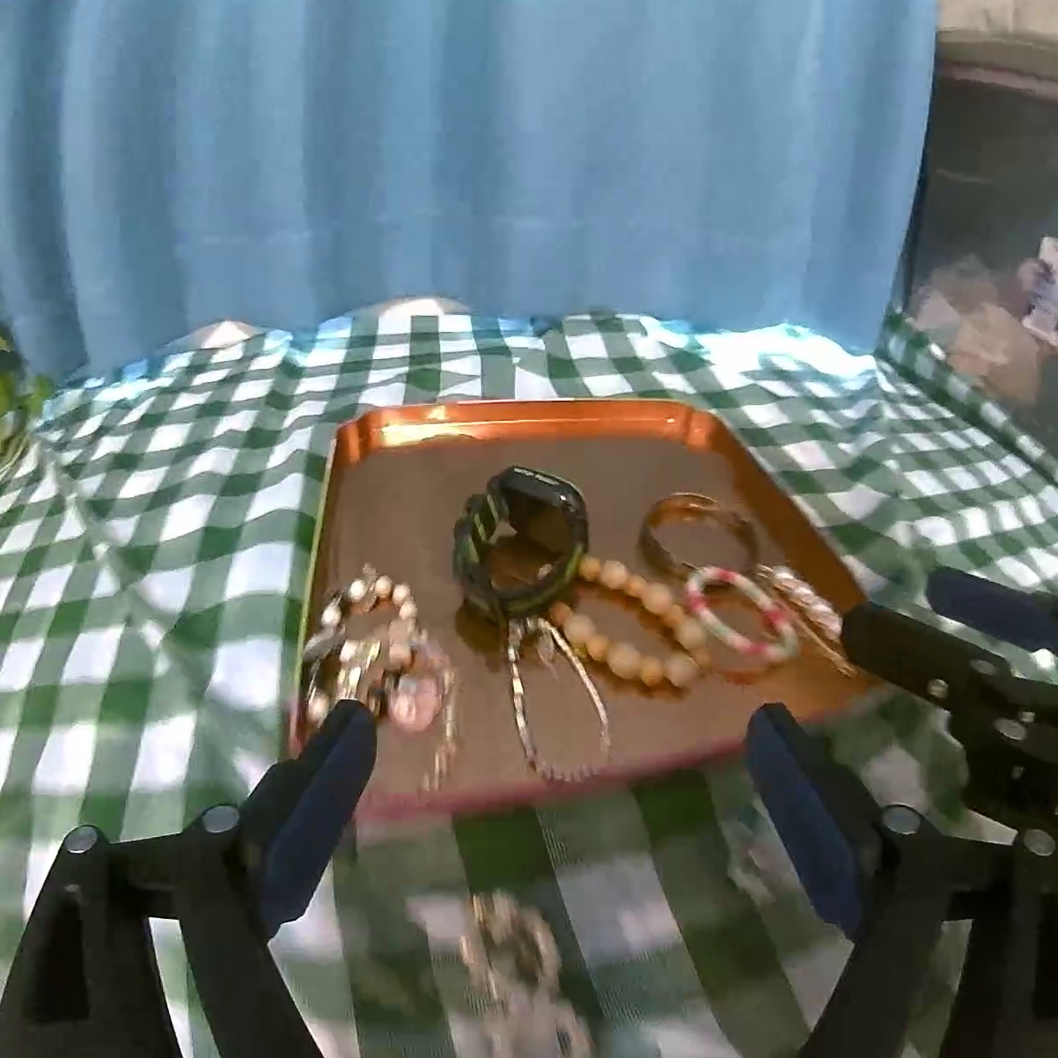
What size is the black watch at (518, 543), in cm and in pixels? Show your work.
Actual size: about 6.7 cm
Edge pixels: (484, 612), (552, 475)
Apparent size = sqrt((552 - 484)^2 + (612 - 475)^2) = 153 px
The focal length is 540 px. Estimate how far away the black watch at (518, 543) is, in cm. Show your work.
Distance from the camera = focal length * actual size / apparent size = 540 * 6.7 / 153 = 23.6 cm
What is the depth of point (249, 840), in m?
0.064
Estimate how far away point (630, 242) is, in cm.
42.4
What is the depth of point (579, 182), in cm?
37.8
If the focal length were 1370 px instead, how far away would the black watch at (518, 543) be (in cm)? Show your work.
Distance from the camera = focal length * actual size / apparent size = 1370 * 6.7 / 153 = 60.0 cm
